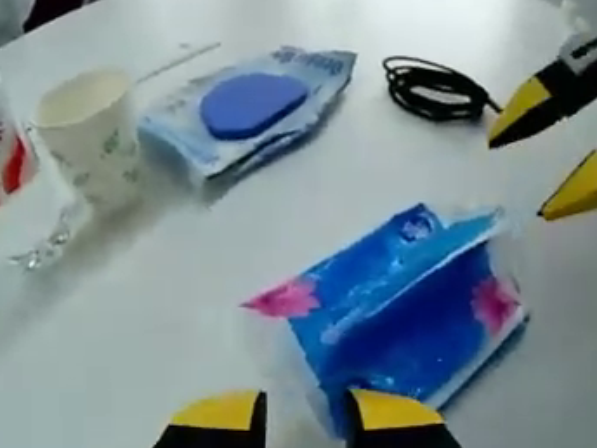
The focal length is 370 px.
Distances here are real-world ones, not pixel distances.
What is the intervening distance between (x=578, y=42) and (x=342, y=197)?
0.630 feet

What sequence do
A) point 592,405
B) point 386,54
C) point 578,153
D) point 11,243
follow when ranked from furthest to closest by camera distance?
point 386,54
point 578,153
point 11,243
point 592,405

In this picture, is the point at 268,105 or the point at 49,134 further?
the point at 268,105

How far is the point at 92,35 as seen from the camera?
0.535 m

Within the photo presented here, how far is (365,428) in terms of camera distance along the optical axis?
0.281ft

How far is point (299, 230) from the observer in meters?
0.234

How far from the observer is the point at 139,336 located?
186 millimetres

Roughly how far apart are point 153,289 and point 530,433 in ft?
0.742

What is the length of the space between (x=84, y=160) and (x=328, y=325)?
173 millimetres

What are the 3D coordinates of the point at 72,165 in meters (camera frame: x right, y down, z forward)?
(-0.140, -0.035, 0.195)

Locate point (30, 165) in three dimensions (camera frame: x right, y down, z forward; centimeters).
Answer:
(-15.3, -3.2, 16.7)

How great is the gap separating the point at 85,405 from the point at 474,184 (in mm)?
299

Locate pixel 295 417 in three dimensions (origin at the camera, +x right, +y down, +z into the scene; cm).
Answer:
(-0.2, 9.2, 15.9)

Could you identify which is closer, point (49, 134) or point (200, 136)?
point (49, 134)

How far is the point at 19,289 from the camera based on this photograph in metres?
0.202

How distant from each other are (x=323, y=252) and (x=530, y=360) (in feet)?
0.460

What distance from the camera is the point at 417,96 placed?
0.321 m

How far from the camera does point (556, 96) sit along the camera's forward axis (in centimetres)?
15.8

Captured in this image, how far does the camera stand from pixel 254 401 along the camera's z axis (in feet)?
0.321

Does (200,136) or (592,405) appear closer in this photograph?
(592,405)

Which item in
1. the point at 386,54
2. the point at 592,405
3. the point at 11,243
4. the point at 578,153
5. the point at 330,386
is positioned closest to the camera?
the point at 330,386

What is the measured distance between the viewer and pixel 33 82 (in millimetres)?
427

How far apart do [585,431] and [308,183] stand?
9.69 inches
